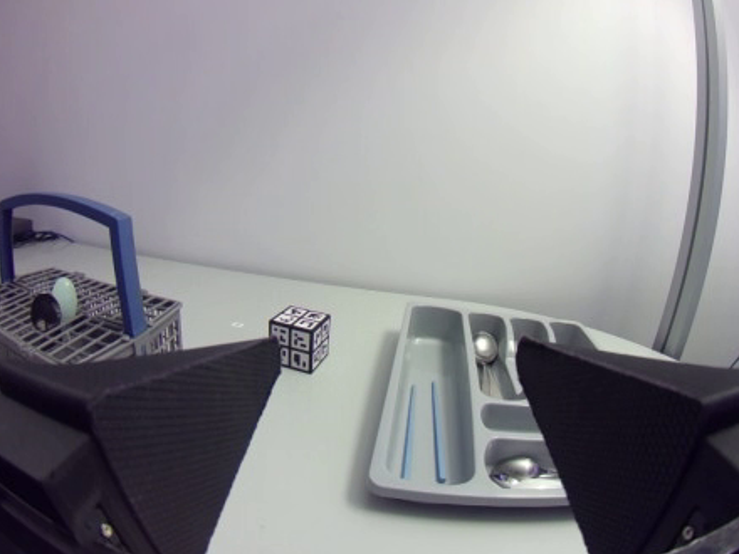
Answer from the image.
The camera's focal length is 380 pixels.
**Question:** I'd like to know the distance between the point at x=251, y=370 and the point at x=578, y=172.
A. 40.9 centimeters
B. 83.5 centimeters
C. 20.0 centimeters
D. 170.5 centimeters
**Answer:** B.

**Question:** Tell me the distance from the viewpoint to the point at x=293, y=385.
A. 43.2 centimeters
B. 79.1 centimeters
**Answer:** A.

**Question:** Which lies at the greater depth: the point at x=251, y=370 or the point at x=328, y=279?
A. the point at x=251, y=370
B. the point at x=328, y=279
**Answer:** B.

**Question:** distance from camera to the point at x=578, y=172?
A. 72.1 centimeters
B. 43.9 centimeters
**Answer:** A.

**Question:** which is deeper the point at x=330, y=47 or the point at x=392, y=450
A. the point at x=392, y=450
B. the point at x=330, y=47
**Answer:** B.

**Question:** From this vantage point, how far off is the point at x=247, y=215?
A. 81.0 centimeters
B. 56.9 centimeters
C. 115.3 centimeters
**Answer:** A.

